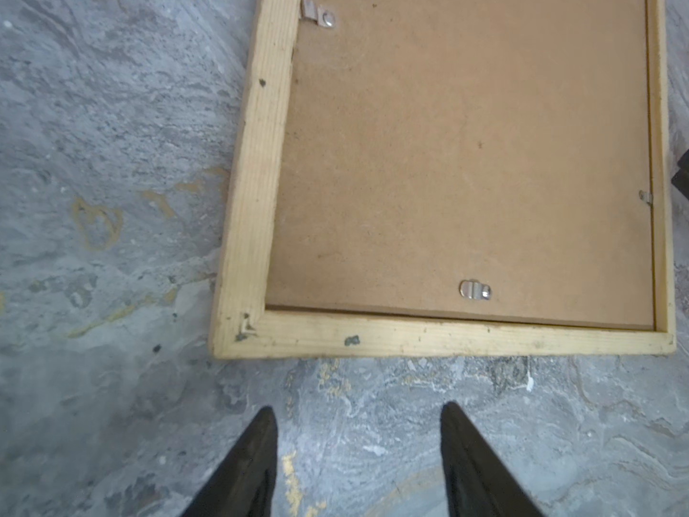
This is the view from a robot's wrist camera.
How much more forward travel do the fingers need to be level with the metal clip at pixel (314,12) (cm)?

10.0 cm

Quick one: gripper-relative move to the brown board at pixel (464,158), all three components (cm)?

right by 5.9 cm; up by 4.6 cm; forward by 10.8 cm

Must the end effector translate rightward to align with the metal clip at pixel (314,12)? Return a boolean.

false

